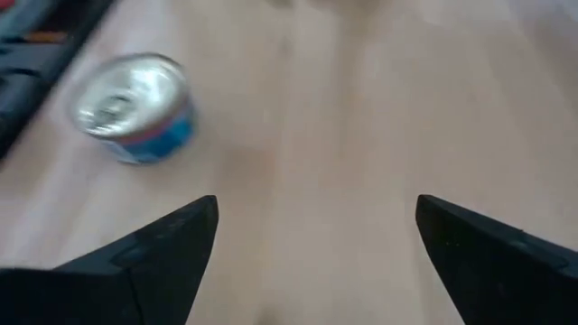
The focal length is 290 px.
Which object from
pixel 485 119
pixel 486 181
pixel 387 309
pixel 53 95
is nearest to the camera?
pixel 387 309

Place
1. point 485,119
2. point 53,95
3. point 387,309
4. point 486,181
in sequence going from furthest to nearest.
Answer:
1. point 53,95
2. point 485,119
3. point 486,181
4. point 387,309

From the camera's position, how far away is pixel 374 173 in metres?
0.220

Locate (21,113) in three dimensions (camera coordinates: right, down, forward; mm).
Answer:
(-248, -46, 269)

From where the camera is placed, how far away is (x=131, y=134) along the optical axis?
20.0cm

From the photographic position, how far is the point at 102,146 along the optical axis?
0.823ft

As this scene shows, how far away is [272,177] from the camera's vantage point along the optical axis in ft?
0.735

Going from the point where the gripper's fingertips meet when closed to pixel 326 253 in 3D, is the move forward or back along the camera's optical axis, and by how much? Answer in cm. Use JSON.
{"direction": "forward", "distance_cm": 8.2}

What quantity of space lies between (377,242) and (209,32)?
0.930ft

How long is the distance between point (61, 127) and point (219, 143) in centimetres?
15.1

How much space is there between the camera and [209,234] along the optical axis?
98mm

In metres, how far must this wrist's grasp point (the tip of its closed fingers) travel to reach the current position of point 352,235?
0.097

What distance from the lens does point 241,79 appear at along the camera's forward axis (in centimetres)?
28.4

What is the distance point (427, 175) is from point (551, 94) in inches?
5.62

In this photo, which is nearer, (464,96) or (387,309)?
(387,309)

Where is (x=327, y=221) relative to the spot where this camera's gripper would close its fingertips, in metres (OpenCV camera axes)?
(0.014, 0.021, 0.093)

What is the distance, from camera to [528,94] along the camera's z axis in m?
0.252

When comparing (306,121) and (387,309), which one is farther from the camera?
(306,121)

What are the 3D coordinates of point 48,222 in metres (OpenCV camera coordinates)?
(-0.179, 0.044, 0.216)

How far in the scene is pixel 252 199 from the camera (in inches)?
8.47

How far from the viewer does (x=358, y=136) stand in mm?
240

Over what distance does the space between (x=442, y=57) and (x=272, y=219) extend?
22.6 centimetres

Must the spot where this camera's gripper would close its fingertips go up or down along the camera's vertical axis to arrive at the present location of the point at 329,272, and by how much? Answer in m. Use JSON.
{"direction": "down", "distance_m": 0.050}

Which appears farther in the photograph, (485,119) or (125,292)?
(485,119)

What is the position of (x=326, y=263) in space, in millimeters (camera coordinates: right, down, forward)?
(22, 63, 188)

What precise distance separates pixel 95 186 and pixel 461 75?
0.328 m

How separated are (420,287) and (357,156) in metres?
0.099
